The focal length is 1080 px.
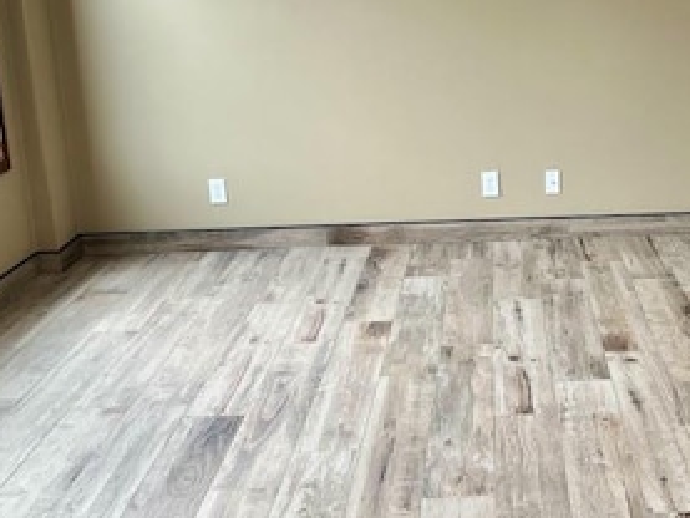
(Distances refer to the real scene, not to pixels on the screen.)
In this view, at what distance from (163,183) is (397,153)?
113cm

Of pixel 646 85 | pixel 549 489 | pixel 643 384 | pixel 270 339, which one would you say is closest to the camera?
pixel 549 489

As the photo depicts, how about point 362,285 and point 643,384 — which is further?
point 362,285

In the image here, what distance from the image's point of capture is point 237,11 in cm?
506

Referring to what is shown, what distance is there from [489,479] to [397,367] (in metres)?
0.89

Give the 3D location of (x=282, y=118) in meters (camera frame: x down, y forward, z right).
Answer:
(-0.67, 5.20, -0.28)

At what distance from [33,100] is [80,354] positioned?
146cm

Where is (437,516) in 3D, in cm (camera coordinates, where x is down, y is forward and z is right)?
(66, 281, 24)

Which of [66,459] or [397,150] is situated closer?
[66,459]

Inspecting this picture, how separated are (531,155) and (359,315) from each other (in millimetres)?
1334

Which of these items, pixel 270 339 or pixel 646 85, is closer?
pixel 270 339

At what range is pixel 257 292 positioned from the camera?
474 centimetres

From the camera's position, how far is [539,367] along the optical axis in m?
3.68

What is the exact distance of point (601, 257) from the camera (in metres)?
4.83

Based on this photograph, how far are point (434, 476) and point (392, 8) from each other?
2.64 m

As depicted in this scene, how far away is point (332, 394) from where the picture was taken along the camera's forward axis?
11.9 feet

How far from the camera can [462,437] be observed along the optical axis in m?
3.22

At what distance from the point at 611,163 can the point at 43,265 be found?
2691 mm

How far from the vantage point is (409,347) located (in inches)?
156

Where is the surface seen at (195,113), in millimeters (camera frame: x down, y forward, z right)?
(-692, 5240, -691)

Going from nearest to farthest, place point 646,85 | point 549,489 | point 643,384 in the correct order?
1. point 549,489
2. point 643,384
3. point 646,85

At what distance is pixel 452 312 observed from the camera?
4287 mm

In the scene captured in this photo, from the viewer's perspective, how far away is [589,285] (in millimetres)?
4480
